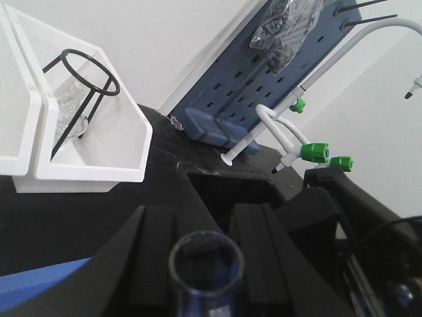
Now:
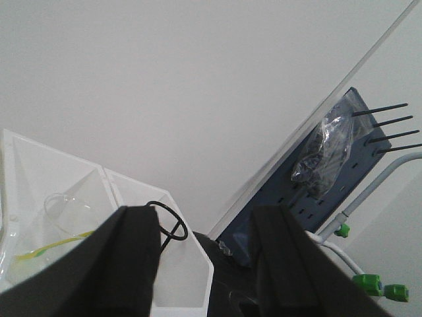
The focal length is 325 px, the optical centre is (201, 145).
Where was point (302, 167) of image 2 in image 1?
[263, 31]
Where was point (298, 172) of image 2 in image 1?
[258, 37]
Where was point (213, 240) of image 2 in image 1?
[165, 115]
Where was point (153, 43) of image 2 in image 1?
out of view
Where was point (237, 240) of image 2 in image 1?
[190, 115]
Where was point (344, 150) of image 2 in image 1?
[311, 16]
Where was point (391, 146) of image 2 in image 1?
[361, 18]
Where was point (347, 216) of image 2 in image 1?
[304, 90]
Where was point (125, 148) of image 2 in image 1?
out of view
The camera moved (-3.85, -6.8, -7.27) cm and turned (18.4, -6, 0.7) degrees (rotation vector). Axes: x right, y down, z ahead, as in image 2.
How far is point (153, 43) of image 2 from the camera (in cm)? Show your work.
Same point in image 1: out of view, so can't triangulate
Estimated depth: about 54.7 cm
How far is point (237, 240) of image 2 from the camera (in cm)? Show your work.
Same point in image 1: (190, 115)
Lens distortion: small
With the camera's turn undone = (190, 115) rotated by (-18.4, 6, -0.7) degrees = (225, 221)
Disparity in y = 221 - 240 = -19 px
Pixels from centre = 221 - 145 = 76 px
Depth = (focal length * move down - pixels from centre * move ahead) / disparity = (325 * (-6.8) - 76 * (-7.27)) / (-19) = (-2210 - (-552.52)) / (-19) = -1657.48 / (-19) = 87.2 cm
